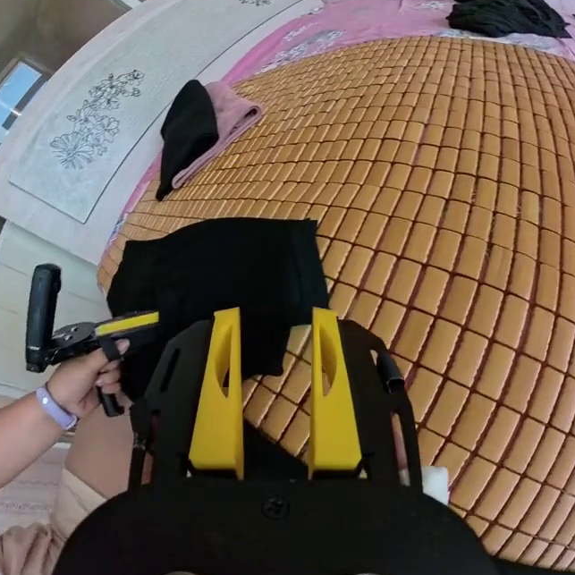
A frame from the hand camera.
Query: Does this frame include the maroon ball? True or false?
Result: False
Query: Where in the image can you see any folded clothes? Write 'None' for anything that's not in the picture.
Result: (x=199, y=128)
